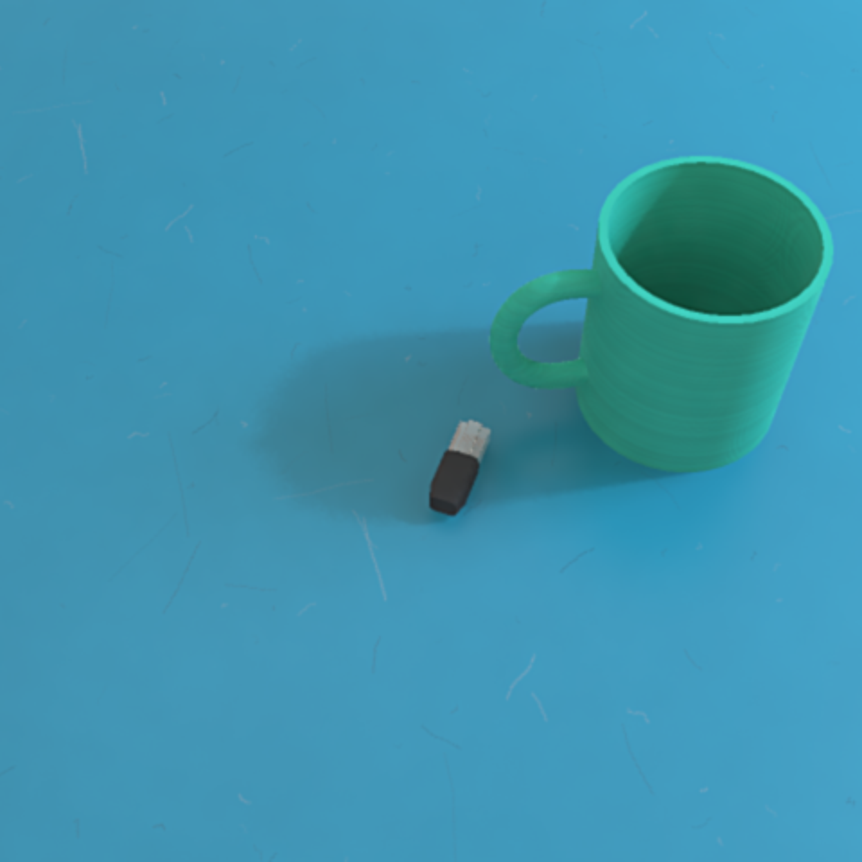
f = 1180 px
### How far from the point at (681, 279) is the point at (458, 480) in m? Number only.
0.123

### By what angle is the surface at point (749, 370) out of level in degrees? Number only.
90

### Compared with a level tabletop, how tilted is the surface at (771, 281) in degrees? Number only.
90

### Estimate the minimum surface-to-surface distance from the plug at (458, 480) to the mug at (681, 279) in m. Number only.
0.020

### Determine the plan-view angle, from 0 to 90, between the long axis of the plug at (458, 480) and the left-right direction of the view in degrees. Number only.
70

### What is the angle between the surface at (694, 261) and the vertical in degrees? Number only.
0

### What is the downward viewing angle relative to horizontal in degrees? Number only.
55

